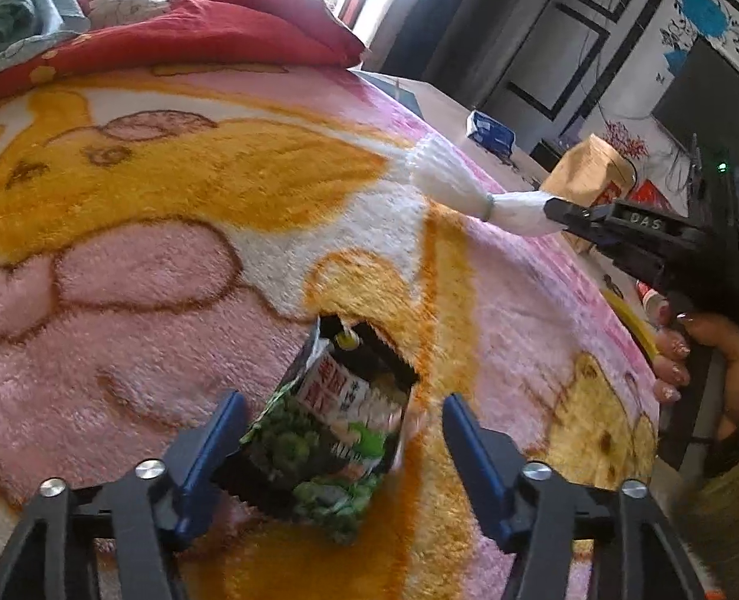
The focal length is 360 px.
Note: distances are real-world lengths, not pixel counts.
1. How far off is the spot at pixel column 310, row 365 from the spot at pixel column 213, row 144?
17cm
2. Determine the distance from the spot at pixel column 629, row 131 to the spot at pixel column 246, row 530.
249cm
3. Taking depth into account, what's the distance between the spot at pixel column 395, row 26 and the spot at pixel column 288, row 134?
170cm
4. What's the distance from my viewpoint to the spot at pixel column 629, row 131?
160cm
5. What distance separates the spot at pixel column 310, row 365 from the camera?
10cm
